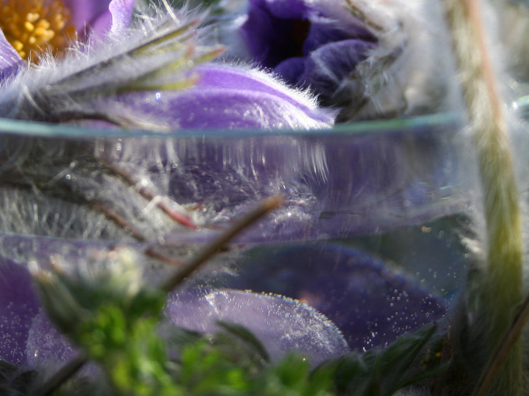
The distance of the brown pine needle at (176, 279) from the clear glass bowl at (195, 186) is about 1.7cm.
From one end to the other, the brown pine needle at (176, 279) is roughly 4.2cm.
